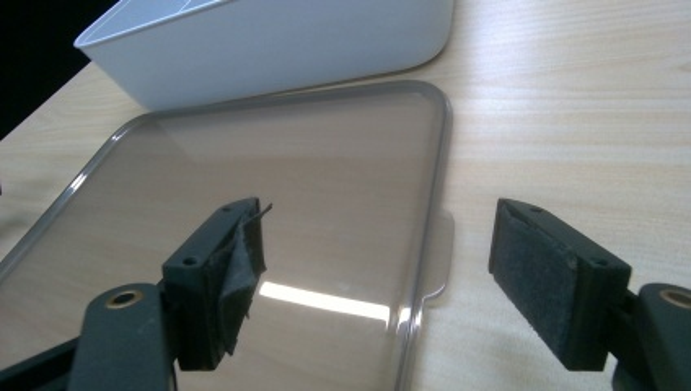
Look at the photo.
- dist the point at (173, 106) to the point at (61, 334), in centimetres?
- 20.0 centimetres
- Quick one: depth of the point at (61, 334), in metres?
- 0.208 metres
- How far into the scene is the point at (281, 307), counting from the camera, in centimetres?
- 17.1 centimetres
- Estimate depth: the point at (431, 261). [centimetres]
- 16.1 centimetres
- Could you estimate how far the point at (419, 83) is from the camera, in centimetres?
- 23.7 centimetres
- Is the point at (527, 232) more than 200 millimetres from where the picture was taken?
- no
